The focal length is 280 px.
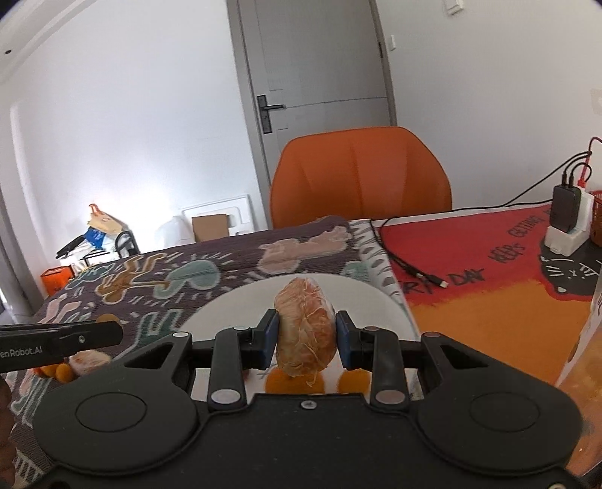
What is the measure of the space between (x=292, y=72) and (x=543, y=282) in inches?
61.66

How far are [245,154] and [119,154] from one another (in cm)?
89.4

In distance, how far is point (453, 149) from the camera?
3.137 feet

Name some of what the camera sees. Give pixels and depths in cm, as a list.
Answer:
- red-orange mat [489, 286]: 27.7 cm

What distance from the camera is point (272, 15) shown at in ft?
3.912

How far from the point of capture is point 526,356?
0.596 feet

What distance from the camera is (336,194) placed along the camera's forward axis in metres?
0.722

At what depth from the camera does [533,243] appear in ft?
1.089

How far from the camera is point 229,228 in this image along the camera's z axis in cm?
171.0

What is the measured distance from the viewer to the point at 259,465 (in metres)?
0.038

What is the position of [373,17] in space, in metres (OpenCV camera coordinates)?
(0.380, -1.367, 1.206)

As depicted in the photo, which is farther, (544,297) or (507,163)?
(507,163)

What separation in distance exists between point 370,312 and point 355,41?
5.423 feet

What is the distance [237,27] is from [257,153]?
0.813 metres

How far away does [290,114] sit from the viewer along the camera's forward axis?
1.468 m

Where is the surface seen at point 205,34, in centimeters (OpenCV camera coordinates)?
(-61.0, -127.5, 121.5)

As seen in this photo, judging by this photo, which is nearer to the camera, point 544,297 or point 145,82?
point 544,297

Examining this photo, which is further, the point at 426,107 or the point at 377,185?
the point at 426,107
